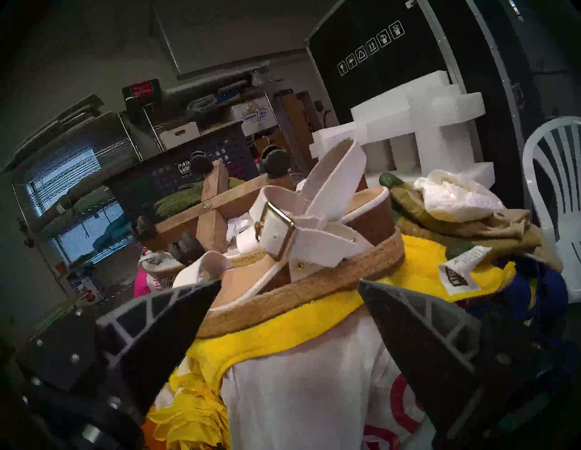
measured depth of the spot at pixel column 393, row 348 - 8.3 centimeters
Euclidean distance the spot at pixel column 421, row 117 to the spot at pixel column 303, row 222 - 75.9 centimeters
the spot at pixel column 158, row 37 depth (from camera) - 195.7 centimeters
the spot at pixel column 421, row 117 range from camera - 66.2 centimeters
point-to-point distance the spot at pixel column 152, row 21–the spot at pixel column 393, row 348 - 314.4 centimeters
